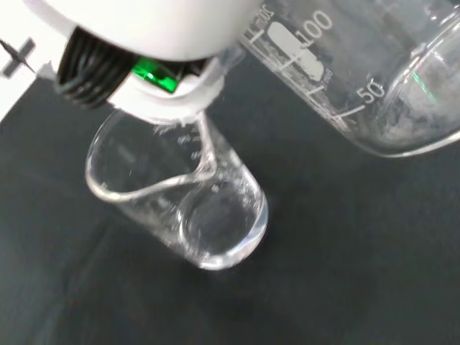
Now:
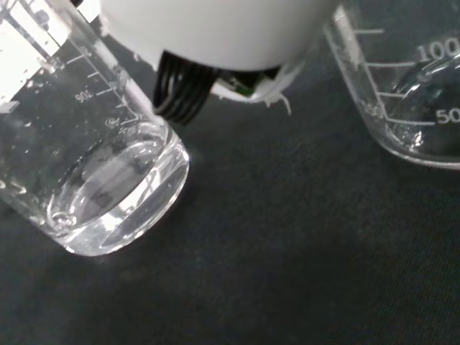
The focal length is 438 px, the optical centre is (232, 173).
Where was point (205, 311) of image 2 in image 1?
[297, 322]
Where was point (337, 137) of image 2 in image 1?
[370, 218]
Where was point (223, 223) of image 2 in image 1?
[300, 265]
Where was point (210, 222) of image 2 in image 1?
[291, 262]
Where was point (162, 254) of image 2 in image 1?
[262, 278]
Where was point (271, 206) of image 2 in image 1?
[330, 260]
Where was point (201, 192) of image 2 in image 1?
[281, 236]
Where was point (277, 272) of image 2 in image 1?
[337, 306]
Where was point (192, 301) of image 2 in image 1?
[288, 314]
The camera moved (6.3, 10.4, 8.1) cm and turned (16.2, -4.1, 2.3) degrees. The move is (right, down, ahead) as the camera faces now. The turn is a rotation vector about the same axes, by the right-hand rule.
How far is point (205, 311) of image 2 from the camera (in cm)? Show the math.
In image 1: (297, 322)
Lens distortion: small
With the camera's turn undone = (297, 322) rotated by (-16.2, 4.1, -2.3) degrees = (352, 479)
Shift in y = 479 - 311 = 168 px
Pixels from centre = 479 - 173 = 306 px
Depth = (focal length * move down - pixels from centre * move ahead) / shift = (438 * 10.4 - 306 * 8.1) / 168 = (4555.2 - 2478.6) / 168 = 2076.6 / 168 = 12.4 cm
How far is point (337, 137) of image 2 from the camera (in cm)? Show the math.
In image 1: (370, 218)
Lens distortion: small
With the camera's turn undone = (370, 218) rotated by (-16.2, 4.1, -2.3) degrees = (422, 347)
Shift in y = 347 - 137 = 210 px
Pixels from centre = 347 - 173 = 174 px
Depth = (focal length * move down - pixels from centre * move ahead) / shift = (438 * 10.4 - 174 * 8.1) / 210 = (4555.2 - 1409.4) / 210 = 3145.8 / 210 = 15.0 cm
